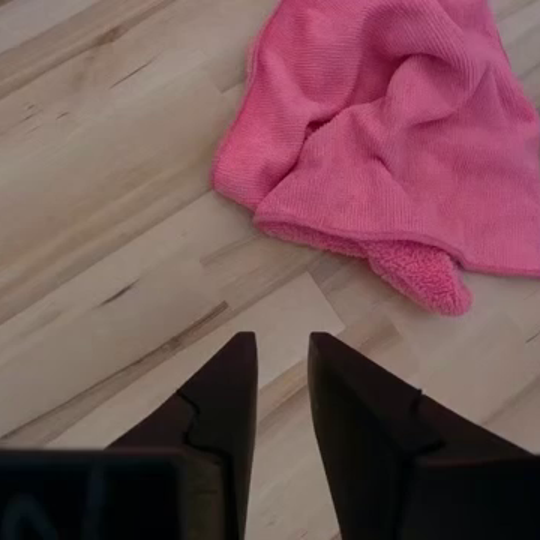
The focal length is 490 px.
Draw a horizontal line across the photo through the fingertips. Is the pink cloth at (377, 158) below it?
No.
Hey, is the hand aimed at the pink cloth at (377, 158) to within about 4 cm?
no
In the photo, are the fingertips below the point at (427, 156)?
Yes.
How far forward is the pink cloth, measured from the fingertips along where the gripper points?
18.4 cm ahead.
